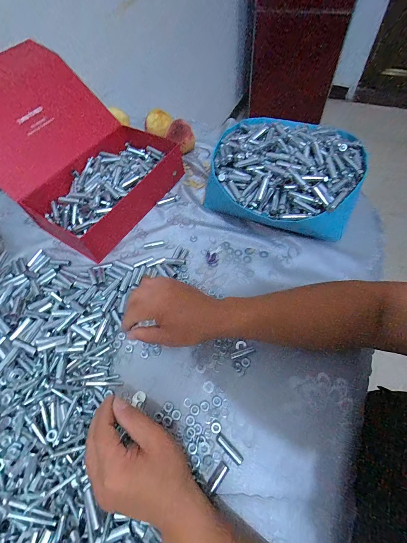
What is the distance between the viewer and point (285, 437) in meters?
0.341

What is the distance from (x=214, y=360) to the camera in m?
0.392

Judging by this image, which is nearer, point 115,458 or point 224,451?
point 115,458

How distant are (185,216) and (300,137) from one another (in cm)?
26.4

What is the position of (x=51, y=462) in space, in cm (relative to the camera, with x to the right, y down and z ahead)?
(-18.7, 23.5, 31.5)

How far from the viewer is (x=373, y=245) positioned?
0.489m

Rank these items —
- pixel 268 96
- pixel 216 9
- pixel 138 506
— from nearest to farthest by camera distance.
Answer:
1. pixel 138 506
2. pixel 216 9
3. pixel 268 96

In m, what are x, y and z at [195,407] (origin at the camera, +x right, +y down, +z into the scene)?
(-0.011, 0.190, 0.360)

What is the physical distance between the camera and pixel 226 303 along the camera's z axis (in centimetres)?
34.9

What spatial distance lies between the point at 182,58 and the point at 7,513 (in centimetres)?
88.0

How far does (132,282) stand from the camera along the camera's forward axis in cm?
46.2

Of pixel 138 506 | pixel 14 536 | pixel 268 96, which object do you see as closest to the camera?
pixel 138 506

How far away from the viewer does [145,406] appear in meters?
0.366

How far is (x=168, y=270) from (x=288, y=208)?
0.771 ft

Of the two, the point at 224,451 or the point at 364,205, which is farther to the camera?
the point at 364,205

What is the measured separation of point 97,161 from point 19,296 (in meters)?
0.325

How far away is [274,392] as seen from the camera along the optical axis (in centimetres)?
36.6

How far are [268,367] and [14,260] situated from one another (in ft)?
1.694

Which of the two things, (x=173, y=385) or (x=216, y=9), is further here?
(x=216, y=9)

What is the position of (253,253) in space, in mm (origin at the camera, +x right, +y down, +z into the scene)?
(95, -35, 489)

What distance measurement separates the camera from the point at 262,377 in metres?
0.376

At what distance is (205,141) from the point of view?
68.8cm

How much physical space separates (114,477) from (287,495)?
0.210m
